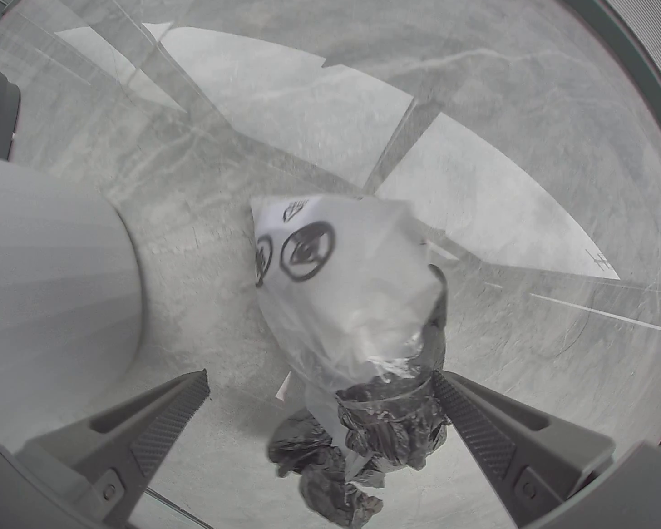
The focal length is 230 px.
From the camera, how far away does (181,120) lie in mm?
141

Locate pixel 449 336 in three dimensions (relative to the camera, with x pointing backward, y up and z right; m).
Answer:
(-0.155, -0.051, 0.085)

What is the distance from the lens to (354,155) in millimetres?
146

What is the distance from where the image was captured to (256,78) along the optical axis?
0.140m

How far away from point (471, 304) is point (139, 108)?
0.308m

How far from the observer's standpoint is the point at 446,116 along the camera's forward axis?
0.474 feet

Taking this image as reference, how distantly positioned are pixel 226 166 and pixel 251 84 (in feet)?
0.219

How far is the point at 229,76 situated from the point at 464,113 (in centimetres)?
18.0

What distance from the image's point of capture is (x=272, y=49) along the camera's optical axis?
139 mm

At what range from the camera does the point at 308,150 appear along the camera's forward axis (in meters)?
0.145

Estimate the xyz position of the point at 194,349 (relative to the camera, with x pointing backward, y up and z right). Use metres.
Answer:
(-0.152, -0.064, -0.100)

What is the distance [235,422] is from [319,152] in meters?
0.210

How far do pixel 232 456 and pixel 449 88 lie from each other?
345mm

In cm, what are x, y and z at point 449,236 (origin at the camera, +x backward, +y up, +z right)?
(-15.1, 1.9, 8.1)

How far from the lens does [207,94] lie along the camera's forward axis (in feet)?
0.460

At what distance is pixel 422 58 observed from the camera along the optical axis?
0.462 ft

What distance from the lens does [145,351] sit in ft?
0.497

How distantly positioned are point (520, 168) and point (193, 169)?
247mm
